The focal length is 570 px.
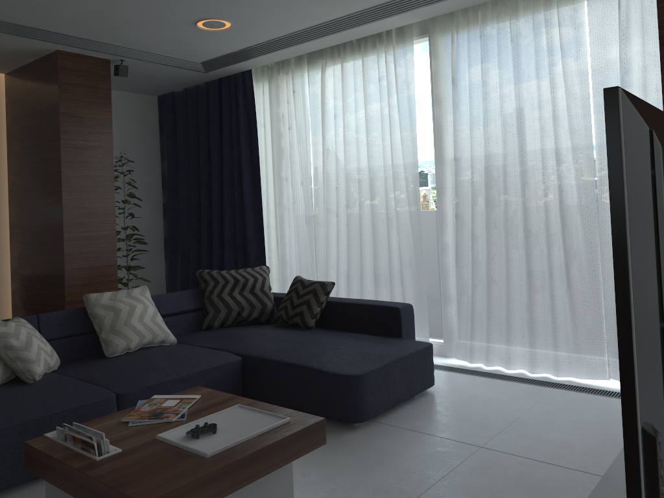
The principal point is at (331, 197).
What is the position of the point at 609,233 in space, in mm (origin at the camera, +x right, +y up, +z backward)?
(1714, -217, -3534)

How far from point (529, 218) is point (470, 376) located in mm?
1132

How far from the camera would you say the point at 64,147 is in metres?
4.60

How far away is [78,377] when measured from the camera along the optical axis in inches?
125

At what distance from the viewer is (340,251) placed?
495 centimetres

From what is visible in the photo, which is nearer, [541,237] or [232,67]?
[541,237]

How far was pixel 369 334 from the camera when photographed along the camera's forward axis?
395 centimetres

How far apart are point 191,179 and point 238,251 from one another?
1.02 metres

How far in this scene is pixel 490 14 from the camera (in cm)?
402

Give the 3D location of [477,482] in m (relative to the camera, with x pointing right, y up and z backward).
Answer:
(0.60, -1.18, -2.38)

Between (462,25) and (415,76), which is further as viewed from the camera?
(415,76)

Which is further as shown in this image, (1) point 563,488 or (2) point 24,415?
(2) point 24,415

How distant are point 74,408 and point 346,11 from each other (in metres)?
2.96

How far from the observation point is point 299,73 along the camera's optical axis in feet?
17.2

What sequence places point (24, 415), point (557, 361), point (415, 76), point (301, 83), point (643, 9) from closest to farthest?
point (24, 415) → point (643, 9) → point (557, 361) → point (415, 76) → point (301, 83)

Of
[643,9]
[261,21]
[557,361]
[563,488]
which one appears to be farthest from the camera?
[261,21]

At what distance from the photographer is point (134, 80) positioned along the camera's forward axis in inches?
226

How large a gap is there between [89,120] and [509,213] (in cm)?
343

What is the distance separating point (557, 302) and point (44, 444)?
9.88ft

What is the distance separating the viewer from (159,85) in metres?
6.00

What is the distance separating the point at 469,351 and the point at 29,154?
3.98 metres

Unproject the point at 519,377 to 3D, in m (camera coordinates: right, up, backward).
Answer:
(1.24, -1.19, -3.78)

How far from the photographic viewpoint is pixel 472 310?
161 inches
